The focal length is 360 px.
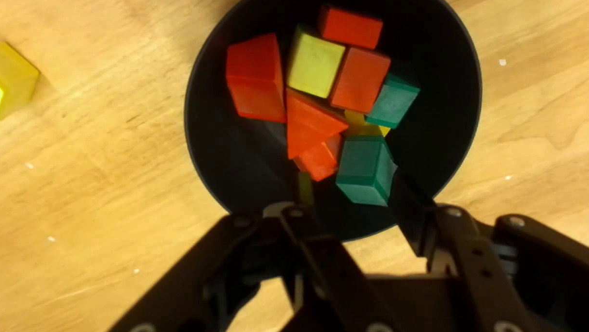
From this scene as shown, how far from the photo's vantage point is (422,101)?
0.236 meters

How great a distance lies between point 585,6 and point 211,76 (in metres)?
0.259

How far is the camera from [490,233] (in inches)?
4.78

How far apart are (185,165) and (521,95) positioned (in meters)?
0.270

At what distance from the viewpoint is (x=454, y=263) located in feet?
0.304

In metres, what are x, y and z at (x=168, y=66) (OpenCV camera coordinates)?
(-0.088, -0.069, 0.247)

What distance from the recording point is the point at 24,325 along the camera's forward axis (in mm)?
362

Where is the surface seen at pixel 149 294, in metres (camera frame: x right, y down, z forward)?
(-0.035, 0.031, 0.086)

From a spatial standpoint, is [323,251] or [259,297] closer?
[323,251]

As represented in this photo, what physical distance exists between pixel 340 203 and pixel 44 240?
0.864 ft

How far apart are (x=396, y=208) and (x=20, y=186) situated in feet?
0.961

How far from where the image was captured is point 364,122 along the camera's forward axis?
0.238 metres

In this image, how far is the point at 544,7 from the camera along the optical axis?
0.245 m

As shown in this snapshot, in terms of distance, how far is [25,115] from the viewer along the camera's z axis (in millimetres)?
257

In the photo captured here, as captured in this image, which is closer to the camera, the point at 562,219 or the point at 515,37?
the point at 515,37

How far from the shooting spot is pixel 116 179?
0.942 feet

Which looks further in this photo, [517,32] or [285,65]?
[517,32]
